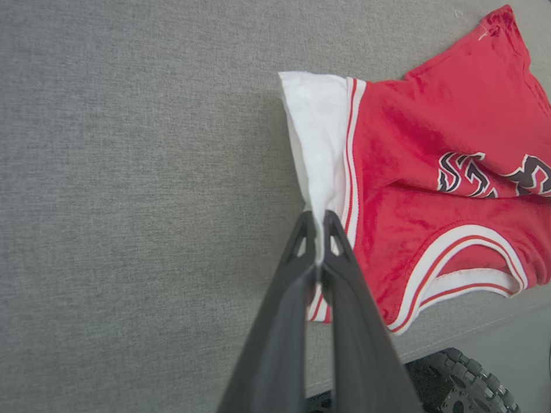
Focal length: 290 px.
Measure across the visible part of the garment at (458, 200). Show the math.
True span ≈ 21.3 cm
Edge pixels: (415, 69), (489, 290)
Apparent span = √((489 - 415)² + (290 - 69)²) = 233 px
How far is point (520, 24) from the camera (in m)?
0.382
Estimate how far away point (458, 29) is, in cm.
30.3
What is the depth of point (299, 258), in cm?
8.1
